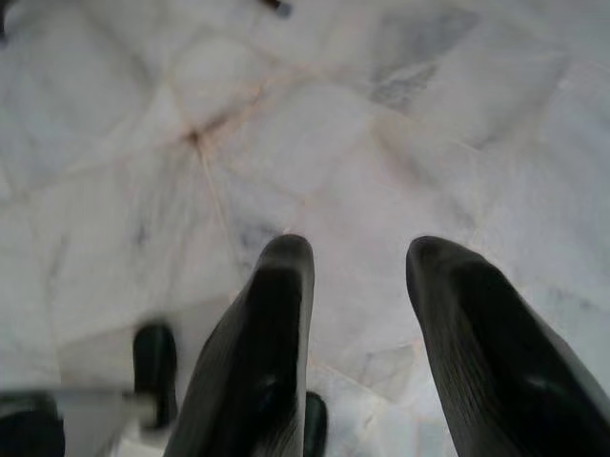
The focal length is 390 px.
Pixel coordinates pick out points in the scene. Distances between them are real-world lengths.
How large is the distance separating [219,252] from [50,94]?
56.4 cm

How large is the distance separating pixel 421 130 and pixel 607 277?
393 millimetres

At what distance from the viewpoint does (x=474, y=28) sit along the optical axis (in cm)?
79.1

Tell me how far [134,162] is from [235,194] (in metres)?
0.23

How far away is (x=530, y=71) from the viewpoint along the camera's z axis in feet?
2.52

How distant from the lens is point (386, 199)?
0.69 m

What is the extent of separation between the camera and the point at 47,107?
0.85m

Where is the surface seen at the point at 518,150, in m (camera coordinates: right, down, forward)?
(0.383, -0.135, 0.690)

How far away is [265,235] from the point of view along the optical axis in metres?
0.70

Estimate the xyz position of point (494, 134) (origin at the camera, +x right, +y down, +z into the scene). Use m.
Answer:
(0.345, -0.167, 0.702)

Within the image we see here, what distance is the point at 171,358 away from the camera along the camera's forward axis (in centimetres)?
65.5

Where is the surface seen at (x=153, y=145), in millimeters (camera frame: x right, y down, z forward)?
(-308, -162, 767)

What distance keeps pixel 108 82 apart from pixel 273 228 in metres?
0.52

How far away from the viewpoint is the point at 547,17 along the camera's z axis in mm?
827

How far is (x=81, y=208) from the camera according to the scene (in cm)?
76.0

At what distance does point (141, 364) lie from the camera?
2.081 ft

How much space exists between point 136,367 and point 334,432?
0.35m

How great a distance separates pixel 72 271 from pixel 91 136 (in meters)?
0.29
